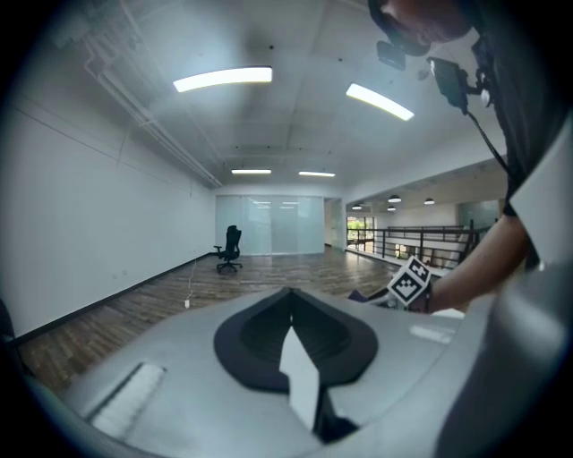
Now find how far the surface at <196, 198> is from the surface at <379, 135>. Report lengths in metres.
5.6 meters
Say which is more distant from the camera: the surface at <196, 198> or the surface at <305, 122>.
the surface at <196, 198>
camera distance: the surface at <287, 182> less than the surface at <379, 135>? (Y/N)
N
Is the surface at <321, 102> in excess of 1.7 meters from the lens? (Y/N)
Y
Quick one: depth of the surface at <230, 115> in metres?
2.5 meters
